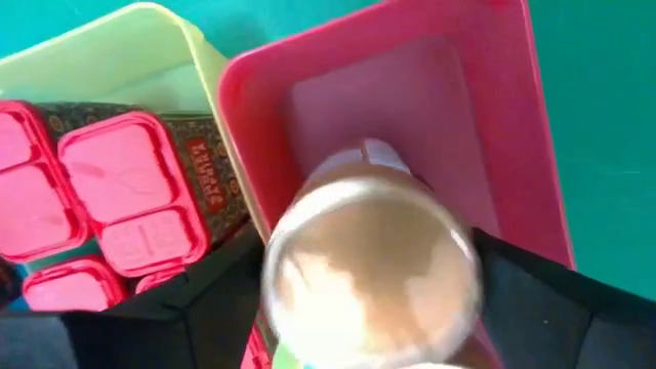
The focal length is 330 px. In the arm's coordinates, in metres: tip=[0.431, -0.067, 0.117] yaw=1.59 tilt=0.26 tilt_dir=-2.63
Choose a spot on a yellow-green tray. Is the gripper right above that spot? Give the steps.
Yellow-green tray: pixel (123, 51)
Spot straight below the gripper: (361, 246)
Gap right in the image: about -0.115 m
Gap up in the image: about 0.079 m
Image right, in the arm's axes = (cos(yaw), sin(yaw)) = (cos(1.59), sin(1.59)) = (-0.019, 1.000)
Image up, in the arm's axes = (-sin(yaw), cos(yaw)) = (-1.000, -0.019)
Move = gap right * image right + gap up * image up = -0.115 * (-0.019, 1.000) + 0.079 * (-1.000, -0.019) = (-0.077, -0.117) m
New position = tip + move = (0.431, -0.067) + (-0.077, -0.117) = (0.354, -0.184) m
Distance to move = sqrt((-0.077)^2 + (-0.117)^2) = 0.140 m
Lined up (within 0.02 m)? 0.140 >= 0.02, so no
